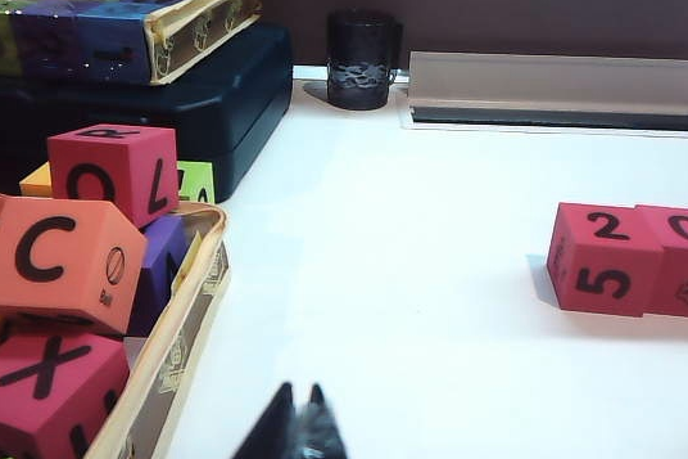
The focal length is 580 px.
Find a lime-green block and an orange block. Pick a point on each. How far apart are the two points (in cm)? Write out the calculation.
Lime-green block: pixel (195, 174), depth ≈ 41.1 cm
Orange block: pixel (60, 266), depth ≈ 25.9 cm
Offset in the image plane ≈ 4.4 cm
Depth offset = 41.1 - 25.9 = 15.2 cm
Total distance = sqrt(offset in the image plane^2 + depth offset^2) = sqrt(4.4^2 + 15.2^2) = 15.8 cm
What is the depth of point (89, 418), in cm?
24.3
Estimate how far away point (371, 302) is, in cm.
37.0
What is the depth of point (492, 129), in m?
0.634
